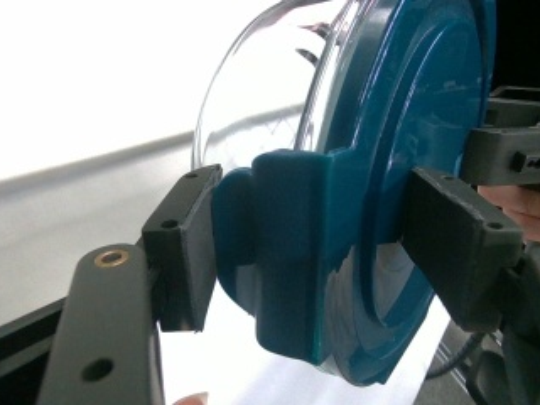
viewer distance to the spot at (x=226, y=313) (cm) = 36
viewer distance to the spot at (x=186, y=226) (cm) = 8
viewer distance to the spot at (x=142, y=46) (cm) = 43
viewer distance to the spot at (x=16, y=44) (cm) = 35
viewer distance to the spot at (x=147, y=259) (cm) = 8
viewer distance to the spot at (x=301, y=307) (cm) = 9
